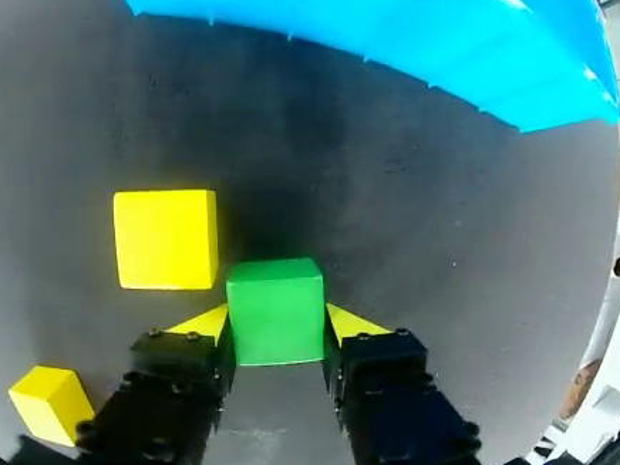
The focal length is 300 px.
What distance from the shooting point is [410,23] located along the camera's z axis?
0.080 meters

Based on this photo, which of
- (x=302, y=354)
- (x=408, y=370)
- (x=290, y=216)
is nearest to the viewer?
(x=408, y=370)

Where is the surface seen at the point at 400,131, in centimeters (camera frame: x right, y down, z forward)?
(3.8, -4.1, 11.7)

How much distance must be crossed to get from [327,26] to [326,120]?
0.038 meters

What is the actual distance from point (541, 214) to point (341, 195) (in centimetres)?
12.6

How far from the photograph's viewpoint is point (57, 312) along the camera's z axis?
9.9cm

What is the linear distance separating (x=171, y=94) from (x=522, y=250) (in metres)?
0.189

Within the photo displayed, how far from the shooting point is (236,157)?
10.7cm

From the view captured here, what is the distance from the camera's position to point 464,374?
5.46 inches

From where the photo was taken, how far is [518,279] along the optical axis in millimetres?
139

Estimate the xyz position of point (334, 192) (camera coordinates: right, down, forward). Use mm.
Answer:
(10, -15, 115)

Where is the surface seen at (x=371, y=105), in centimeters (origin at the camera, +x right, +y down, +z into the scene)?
(2.6, -5.1, 11.4)

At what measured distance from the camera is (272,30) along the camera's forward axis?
4.06 inches

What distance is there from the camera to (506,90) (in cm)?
10.1

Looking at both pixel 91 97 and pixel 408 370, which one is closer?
pixel 408 370

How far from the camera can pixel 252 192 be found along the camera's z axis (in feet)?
0.359

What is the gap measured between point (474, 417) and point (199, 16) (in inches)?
10.46

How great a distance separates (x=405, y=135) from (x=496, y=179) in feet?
0.188

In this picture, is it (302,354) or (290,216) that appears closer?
(302,354)

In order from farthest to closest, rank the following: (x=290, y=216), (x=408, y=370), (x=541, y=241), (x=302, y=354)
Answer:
(x=541, y=241) > (x=290, y=216) > (x=302, y=354) > (x=408, y=370)

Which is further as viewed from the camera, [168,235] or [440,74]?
[440,74]

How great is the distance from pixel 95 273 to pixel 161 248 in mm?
53

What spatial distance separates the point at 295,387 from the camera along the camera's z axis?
0.121 m
